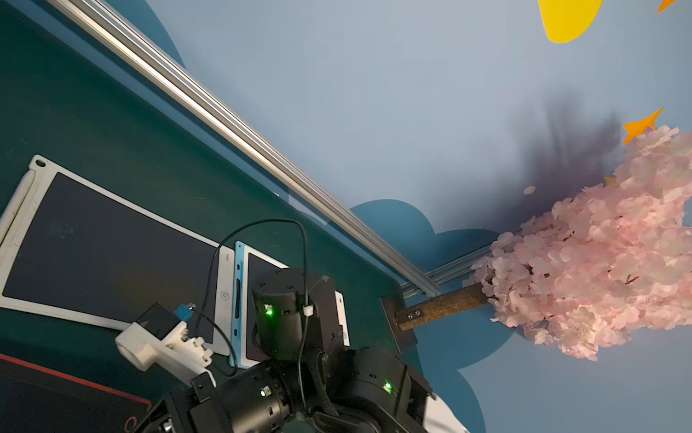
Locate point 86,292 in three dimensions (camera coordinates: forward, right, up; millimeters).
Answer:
(265, -251, -68)

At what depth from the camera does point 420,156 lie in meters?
0.614

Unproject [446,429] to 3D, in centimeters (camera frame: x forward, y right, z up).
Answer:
(22.9, 7.4, -15.0)

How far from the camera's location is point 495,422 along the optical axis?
713mm

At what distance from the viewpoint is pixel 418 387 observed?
0.810 feet

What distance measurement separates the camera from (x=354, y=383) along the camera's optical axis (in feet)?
0.744

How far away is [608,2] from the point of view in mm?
467

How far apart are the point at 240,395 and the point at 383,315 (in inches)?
22.38

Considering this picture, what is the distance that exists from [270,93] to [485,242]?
2.104ft

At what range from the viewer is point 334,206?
63.2cm

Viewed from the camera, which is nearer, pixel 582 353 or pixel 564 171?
pixel 582 353

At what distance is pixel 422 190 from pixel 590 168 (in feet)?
1.041

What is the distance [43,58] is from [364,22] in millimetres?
392

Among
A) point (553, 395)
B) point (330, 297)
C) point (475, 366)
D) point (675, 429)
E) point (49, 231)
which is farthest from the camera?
point (475, 366)

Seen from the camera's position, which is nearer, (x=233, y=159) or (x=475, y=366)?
(x=233, y=159)

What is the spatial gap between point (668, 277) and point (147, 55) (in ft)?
2.297

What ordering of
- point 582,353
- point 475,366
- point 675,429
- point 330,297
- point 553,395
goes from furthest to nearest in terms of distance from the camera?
point 475,366
point 553,395
point 675,429
point 582,353
point 330,297

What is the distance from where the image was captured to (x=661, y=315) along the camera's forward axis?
498 mm

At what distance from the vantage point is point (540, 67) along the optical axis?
51.4cm

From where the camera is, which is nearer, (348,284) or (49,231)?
(49,231)

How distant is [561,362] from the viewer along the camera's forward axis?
2.284 feet

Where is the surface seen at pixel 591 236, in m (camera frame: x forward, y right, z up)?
(0.536, 0.380, -0.033)

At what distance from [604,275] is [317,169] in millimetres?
474
